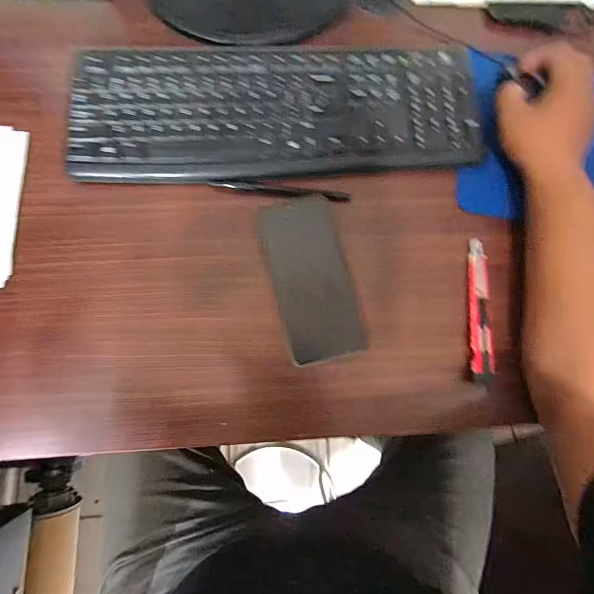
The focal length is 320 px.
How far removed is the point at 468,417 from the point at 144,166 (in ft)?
1.339

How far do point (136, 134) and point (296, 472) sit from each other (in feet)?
3.079

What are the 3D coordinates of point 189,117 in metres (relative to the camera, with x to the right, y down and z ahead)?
(-0.113, -0.189, 0.339)

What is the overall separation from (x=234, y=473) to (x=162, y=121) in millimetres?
506

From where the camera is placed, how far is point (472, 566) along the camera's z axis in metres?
0.430

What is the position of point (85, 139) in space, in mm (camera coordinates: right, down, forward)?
(-216, -160, 328)

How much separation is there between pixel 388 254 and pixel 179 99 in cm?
27.6

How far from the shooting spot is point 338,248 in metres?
0.335

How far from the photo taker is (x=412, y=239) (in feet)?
1.116

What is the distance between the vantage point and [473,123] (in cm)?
34.6

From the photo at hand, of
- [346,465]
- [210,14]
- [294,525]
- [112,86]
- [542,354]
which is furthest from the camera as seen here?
[346,465]

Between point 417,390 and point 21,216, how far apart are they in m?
0.427

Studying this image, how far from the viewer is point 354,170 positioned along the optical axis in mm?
343

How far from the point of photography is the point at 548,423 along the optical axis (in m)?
0.287

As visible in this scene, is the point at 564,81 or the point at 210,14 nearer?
the point at 564,81

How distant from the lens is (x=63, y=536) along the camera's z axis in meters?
0.642

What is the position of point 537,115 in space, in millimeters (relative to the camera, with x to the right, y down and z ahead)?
(238, -180, 319)

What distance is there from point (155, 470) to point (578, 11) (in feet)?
2.684

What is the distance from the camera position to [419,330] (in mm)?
321

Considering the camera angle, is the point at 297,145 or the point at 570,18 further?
the point at 570,18

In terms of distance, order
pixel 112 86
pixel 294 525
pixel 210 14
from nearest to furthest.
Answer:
pixel 112 86 → pixel 210 14 → pixel 294 525

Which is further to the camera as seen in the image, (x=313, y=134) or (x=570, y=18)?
(x=570, y=18)

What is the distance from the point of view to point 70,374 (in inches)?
12.16
